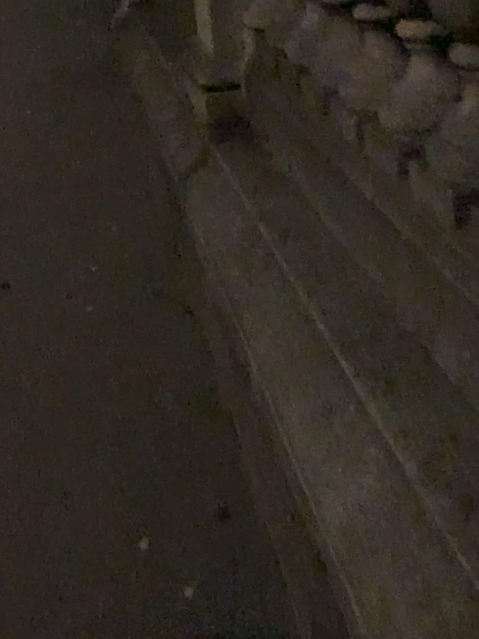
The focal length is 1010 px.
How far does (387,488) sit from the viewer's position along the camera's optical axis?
132cm

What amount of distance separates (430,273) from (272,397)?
413mm

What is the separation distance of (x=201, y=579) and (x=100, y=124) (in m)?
3.07

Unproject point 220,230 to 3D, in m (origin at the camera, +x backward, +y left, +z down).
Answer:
(-2.47, 0.05, -0.22)

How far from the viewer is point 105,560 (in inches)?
80.1

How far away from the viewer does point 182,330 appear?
9.35 ft

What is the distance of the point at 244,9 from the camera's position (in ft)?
8.89

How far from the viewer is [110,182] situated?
3.97m

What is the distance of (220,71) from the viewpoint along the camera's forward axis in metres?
2.87

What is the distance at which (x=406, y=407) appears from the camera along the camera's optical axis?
1412 millimetres

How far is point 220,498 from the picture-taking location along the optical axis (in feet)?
7.11

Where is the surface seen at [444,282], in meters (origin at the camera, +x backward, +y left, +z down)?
(-1.44, -0.29, -0.05)

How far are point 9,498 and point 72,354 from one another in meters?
0.62

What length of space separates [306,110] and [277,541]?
97cm

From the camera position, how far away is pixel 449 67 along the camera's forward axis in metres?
1.56

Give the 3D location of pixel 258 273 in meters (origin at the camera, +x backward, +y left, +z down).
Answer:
(-2.10, -0.04, -0.10)
